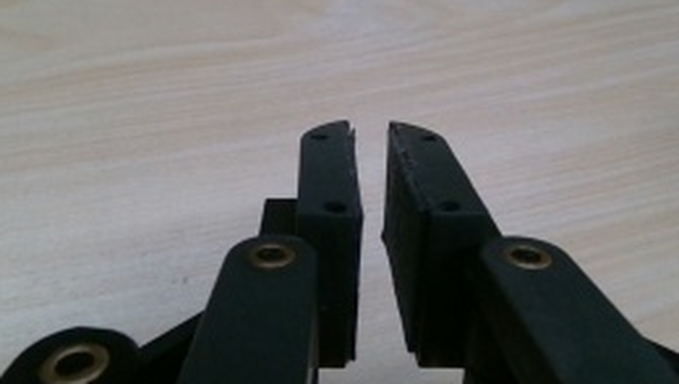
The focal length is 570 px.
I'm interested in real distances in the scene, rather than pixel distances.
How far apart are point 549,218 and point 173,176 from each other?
0.114 metres

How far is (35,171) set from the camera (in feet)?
0.509

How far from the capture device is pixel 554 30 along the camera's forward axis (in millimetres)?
228

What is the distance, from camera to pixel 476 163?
183 mm

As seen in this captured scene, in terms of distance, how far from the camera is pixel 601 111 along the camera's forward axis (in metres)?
0.207

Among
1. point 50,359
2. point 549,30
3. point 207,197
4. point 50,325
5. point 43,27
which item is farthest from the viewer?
point 549,30

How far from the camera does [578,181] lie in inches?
7.36

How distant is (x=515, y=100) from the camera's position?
20.2 centimetres

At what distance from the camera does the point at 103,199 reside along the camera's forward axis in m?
0.154

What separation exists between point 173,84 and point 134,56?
1.8cm

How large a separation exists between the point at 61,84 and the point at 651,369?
0.171 metres

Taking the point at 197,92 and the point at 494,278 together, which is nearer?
the point at 494,278

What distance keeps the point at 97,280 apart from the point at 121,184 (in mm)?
29

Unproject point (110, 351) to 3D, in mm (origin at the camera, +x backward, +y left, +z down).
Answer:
(-62, 25, 17)

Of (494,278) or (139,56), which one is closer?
(494,278)

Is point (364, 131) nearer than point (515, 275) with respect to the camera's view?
No

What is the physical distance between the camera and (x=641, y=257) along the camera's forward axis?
0.175m

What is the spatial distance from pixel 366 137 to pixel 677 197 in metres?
0.107

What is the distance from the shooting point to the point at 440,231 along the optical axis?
0.082 m

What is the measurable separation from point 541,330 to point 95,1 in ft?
0.613

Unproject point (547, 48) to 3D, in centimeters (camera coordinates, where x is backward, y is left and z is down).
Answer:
(-22.1, -8.1, -5.6)

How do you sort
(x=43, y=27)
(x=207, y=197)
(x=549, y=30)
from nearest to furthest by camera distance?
(x=207, y=197) < (x=43, y=27) < (x=549, y=30)

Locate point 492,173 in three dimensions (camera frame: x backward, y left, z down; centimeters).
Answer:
(-18.2, -4.9, -0.6)
